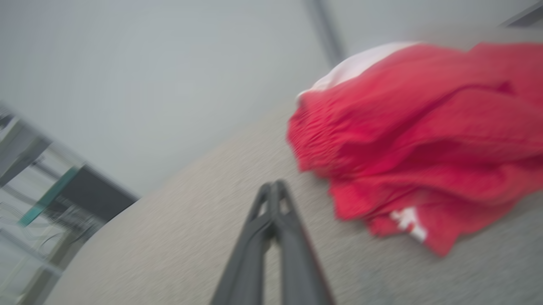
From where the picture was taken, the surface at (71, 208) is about 117.4 cm away.
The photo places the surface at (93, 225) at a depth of 124.7 cm.
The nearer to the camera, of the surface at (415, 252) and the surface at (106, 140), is the surface at (415, 252).
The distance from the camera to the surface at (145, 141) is 76.5 cm.
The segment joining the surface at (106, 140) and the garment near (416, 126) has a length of 92.1 cm.
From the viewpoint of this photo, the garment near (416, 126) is 12.5 cm away.
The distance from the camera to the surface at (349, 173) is 16.2 cm.
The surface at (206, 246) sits 25.4 cm from the camera.
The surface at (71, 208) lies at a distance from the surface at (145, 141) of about 87.3 cm.
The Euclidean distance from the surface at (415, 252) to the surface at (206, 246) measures 21.3 cm.
